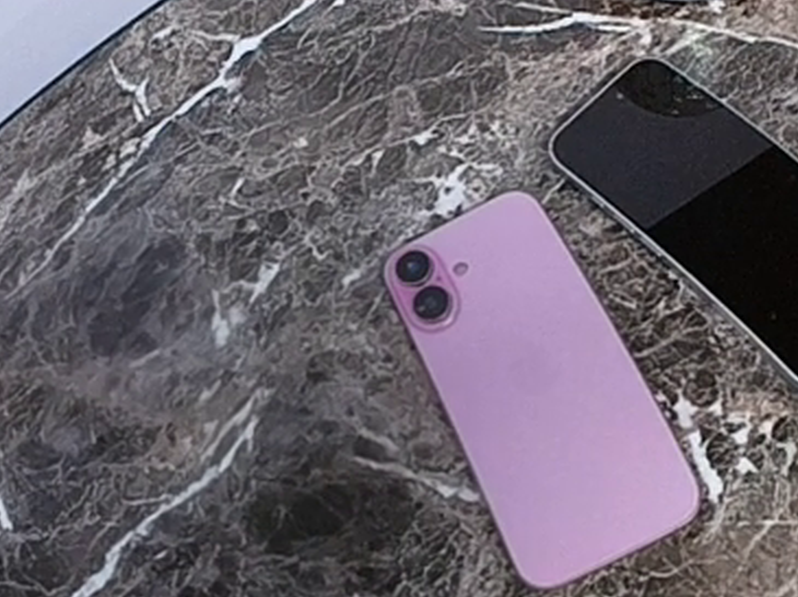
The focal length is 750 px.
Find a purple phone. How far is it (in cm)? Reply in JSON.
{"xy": [582, 473], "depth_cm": 24.6}
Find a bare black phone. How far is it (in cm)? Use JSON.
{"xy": [720, 200], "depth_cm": 24.8}
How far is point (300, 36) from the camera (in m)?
0.367
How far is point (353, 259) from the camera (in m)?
0.315
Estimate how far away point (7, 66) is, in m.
0.447
